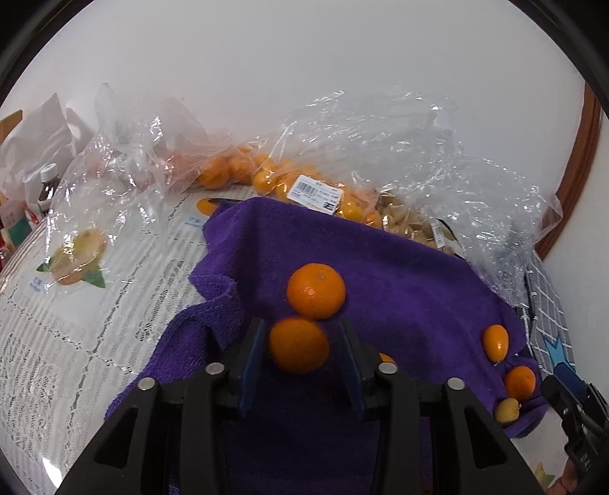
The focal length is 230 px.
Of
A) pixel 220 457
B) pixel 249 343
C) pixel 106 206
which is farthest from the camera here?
pixel 106 206

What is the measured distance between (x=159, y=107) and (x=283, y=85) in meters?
0.208

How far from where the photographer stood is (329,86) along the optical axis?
0.880 feet

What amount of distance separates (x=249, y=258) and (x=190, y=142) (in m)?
0.154

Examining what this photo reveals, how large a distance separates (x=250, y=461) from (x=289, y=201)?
24.8cm

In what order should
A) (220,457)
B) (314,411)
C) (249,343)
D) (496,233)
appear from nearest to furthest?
(220,457), (249,343), (314,411), (496,233)

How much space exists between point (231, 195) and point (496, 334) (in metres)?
0.337

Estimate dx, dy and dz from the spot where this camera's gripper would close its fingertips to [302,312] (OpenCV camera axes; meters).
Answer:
(0.002, -0.003, 0.022)

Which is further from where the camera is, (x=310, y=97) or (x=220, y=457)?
(x=310, y=97)

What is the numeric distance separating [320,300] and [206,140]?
22.0 centimetres

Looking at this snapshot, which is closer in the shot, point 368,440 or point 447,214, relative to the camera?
point 368,440

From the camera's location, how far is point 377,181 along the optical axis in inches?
11.36

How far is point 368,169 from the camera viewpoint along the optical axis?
0.286 meters

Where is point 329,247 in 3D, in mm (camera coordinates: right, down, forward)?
(26, -16, 211)

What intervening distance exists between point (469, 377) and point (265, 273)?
0.676 ft

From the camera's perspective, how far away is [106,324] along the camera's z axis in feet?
0.365

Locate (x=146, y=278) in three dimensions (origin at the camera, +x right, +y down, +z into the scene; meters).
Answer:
(-0.115, 0.011, 0.148)

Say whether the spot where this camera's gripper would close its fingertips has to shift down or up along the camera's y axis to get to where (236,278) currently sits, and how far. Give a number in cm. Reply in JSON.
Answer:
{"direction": "up", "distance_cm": 2.6}

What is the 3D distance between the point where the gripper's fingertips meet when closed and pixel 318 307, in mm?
23

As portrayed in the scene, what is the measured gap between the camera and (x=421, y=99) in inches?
7.28

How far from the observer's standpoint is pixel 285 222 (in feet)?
0.652

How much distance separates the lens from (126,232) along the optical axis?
169 mm

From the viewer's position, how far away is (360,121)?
0.261 m

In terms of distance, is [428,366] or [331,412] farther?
[428,366]

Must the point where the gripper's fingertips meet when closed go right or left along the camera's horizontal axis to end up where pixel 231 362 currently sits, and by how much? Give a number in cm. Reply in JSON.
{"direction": "left", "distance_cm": 2.6}

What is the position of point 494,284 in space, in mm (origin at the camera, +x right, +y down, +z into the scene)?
(246, 25, 221)

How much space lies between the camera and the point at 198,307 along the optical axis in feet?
0.318
